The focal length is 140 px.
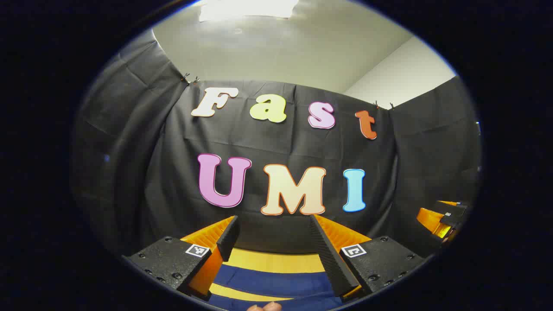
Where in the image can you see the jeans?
[272,283]

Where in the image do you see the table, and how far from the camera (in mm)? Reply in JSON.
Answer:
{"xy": [276, 261], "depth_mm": 533}

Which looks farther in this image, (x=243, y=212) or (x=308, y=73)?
(x=308, y=73)

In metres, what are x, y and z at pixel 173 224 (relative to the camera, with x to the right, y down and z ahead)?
(-0.667, 0.486, 0.606)

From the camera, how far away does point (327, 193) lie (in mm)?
641

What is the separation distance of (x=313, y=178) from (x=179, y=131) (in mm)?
789

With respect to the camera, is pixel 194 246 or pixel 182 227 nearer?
pixel 194 246

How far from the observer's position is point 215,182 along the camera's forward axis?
628 millimetres

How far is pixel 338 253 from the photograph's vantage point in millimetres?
65

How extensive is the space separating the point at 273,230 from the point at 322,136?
605mm

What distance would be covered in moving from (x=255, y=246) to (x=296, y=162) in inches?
22.24

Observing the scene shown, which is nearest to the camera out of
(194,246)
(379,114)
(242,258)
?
(194,246)

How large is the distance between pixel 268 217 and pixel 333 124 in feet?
2.131

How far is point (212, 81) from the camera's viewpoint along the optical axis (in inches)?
28.03

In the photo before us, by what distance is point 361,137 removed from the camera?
70.1 cm

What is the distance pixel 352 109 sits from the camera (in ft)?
2.353

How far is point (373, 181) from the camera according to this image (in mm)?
621

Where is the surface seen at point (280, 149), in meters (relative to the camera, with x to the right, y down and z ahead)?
(0.021, -0.047, 0.659)

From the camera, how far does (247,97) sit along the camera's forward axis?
2.272ft
